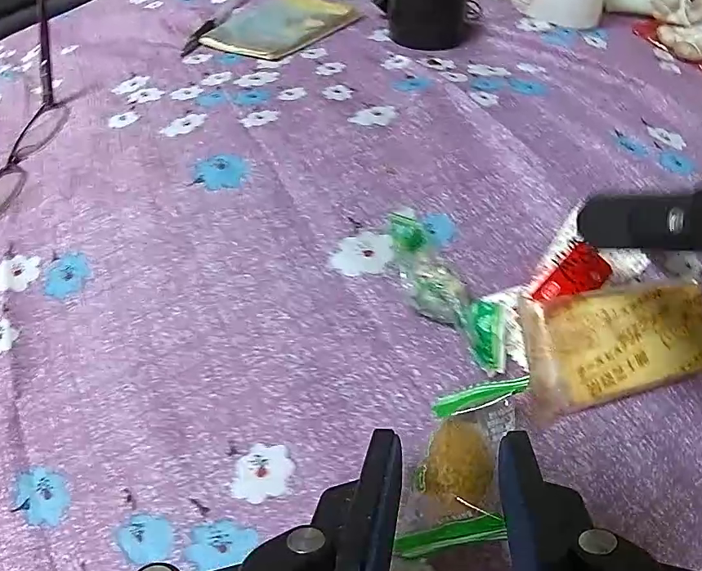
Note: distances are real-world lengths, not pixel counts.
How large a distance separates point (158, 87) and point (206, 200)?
14.2 cm

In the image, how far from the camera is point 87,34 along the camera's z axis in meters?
0.389

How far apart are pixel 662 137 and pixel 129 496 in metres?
0.339

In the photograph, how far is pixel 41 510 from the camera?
133mm

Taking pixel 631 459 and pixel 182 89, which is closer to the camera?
pixel 631 459

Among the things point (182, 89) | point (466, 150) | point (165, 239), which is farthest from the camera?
point (182, 89)

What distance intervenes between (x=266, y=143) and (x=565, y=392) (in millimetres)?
186

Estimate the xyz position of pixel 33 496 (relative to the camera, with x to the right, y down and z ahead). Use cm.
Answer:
(-11.2, 6.7, 13.5)

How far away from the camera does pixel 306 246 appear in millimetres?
203

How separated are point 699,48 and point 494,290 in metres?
0.391

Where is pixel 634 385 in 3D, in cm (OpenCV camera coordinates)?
(9.7, 3.4, 15.1)

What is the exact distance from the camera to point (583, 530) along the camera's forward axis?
7.4 centimetres

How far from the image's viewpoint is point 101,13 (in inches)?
16.53

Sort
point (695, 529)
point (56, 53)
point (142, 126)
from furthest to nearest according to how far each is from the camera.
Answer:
point (56, 53) → point (142, 126) → point (695, 529)

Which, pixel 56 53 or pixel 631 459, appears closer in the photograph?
pixel 631 459

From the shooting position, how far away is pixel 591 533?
0.232 ft

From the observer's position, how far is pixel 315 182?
0.229 metres

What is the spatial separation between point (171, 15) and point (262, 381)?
0.387 meters

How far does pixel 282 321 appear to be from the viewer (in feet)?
0.592

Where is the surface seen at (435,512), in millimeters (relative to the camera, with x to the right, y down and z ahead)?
(22, 65, 131)

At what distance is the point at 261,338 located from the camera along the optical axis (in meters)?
0.176

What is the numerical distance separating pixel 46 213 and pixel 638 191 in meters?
0.307
